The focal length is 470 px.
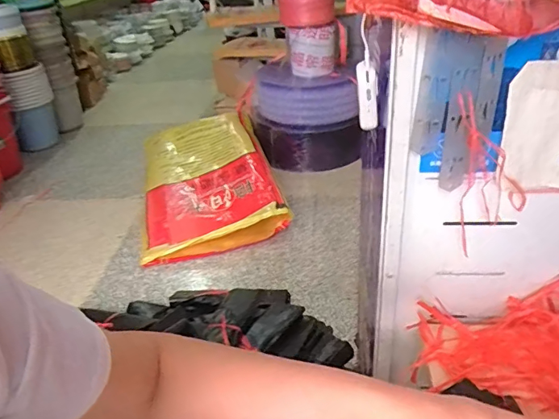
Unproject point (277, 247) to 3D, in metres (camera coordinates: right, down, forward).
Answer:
(-0.008, 0.129, 1.563)

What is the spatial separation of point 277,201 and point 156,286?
483mm

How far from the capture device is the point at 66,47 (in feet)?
8.142

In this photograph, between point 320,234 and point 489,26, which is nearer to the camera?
point 489,26

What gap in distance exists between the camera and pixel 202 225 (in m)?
1.608

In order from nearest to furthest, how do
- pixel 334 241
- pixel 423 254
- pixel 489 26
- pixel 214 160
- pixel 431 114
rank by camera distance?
pixel 489 26 < pixel 431 114 < pixel 423 254 < pixel 334 241 < pixel 214 160

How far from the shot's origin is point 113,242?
5.352 feet

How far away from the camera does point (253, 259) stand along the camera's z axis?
1.532 meters

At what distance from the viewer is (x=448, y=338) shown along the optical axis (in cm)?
60.6

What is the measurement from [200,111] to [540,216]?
2.384 metres

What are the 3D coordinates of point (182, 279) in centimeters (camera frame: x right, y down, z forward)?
(-30.8, 22.2, 148.1)

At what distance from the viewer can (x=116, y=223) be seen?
6.071ft

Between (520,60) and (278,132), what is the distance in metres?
1.510

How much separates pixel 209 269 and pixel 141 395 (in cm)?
113.2

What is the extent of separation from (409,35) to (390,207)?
0.202 meters

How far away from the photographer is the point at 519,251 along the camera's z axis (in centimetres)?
60.1

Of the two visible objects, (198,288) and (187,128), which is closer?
(198,288)

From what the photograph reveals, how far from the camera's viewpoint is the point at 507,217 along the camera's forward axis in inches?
22.67

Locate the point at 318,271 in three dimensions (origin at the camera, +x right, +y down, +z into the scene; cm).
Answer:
(12.1, 19.5, 145.5)

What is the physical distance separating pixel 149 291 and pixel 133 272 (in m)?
0.117

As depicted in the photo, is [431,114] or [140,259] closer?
[431,114]

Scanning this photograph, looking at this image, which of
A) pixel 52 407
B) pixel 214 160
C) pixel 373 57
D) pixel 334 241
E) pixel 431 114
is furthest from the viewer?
pixel 214 160

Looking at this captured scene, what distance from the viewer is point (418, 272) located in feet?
2.060
